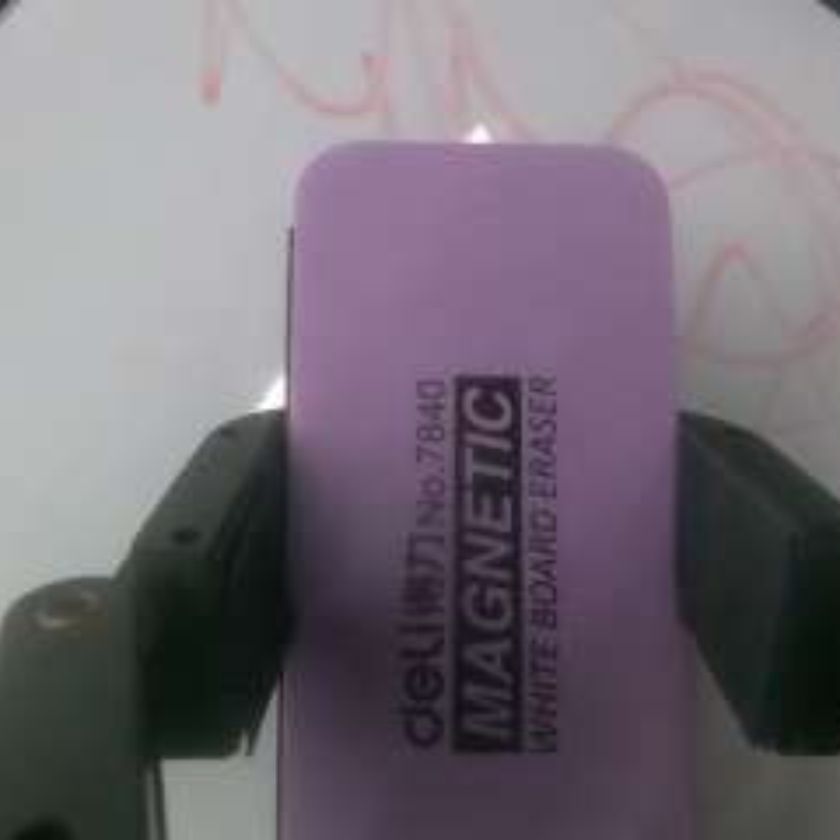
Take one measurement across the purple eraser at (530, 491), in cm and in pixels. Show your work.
True size: about 4.6 cm
Edges: (292, 491), (670, 491)
Size in the image = 670 - 292 = 378 px
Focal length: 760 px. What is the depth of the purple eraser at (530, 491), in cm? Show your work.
Depth = focal length * true size / size in the image = 760 * 4.6 / 378 = 9.2 cm
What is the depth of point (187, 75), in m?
0.131
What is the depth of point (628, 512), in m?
0.091
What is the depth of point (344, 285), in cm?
9.4
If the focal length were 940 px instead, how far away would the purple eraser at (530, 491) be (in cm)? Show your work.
Depth = focal length * true size / size in the image = 940 * 4.6 / 378 = 11.4 cm
